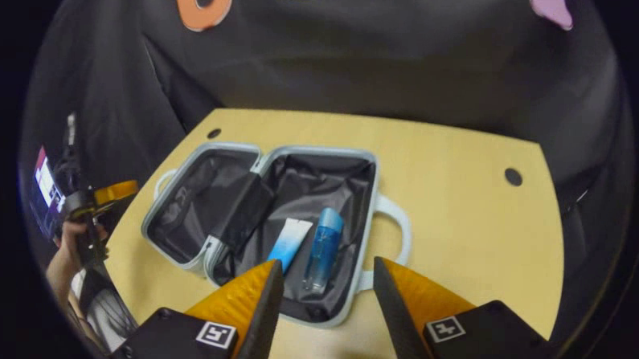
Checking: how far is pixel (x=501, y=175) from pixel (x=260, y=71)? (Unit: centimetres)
Around 67.4 cm, point to point.

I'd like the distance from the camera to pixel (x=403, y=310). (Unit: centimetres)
9.6 cm from the camera.

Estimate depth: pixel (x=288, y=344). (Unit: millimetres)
I'd estimate 320 mm.

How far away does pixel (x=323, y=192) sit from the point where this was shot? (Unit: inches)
About 18.8 in.

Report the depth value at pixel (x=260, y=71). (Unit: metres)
About 0.674 m.

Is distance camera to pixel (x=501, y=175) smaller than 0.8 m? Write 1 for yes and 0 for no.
1

